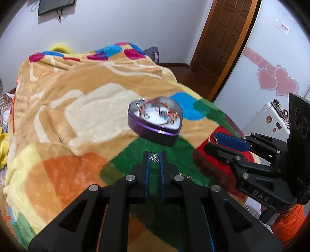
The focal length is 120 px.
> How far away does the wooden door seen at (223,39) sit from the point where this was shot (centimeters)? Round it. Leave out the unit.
121
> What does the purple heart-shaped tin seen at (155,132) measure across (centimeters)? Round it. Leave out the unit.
9
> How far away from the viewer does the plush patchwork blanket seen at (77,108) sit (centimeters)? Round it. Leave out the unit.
21
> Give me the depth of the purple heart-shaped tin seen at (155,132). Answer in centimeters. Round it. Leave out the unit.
18
